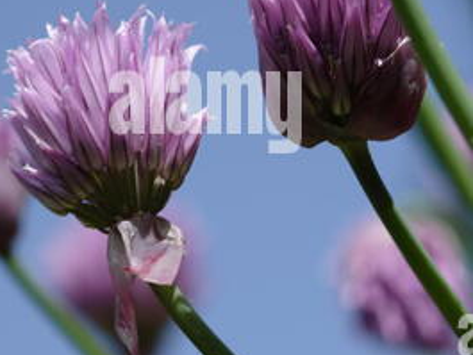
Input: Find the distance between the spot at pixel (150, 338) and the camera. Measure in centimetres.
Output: 59.0 centimetres
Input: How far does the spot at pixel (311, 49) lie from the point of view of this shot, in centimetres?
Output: 29.4 centimetres
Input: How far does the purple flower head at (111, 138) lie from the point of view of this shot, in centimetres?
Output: 30.1 centimetres
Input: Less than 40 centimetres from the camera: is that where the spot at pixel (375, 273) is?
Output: no
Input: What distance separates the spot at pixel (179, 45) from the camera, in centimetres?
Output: 30.0 centimetres
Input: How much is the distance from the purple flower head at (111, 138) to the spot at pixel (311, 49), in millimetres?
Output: 26 millimetres
